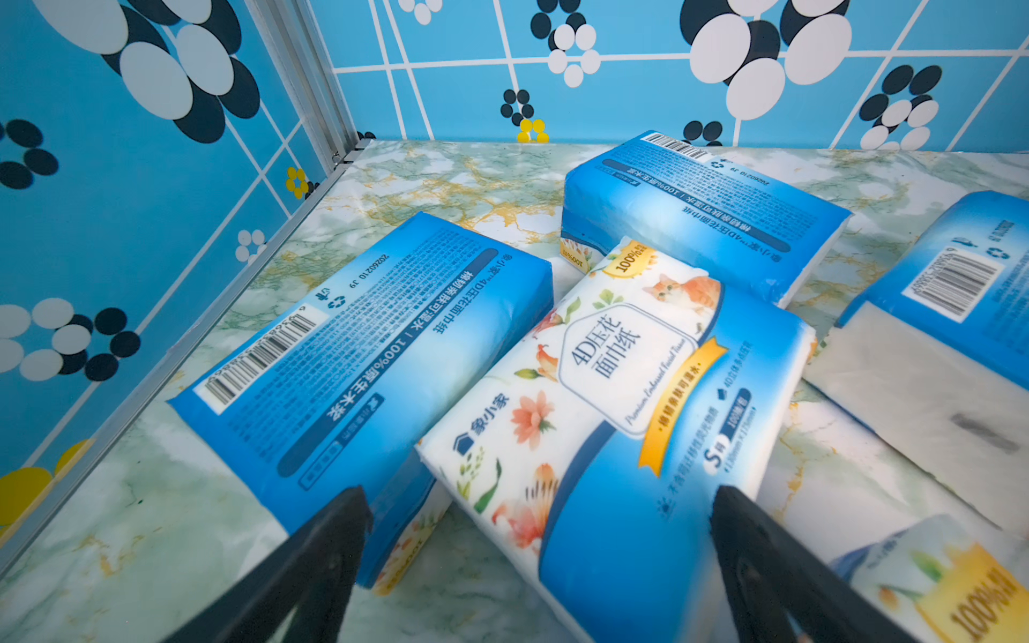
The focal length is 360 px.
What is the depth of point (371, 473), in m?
0.112
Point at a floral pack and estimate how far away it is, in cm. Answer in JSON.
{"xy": [627, 411], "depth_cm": 11.7}
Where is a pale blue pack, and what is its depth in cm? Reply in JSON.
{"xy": [319, 403], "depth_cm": 12.4}
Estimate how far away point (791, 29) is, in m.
0.345
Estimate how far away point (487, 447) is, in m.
0.113
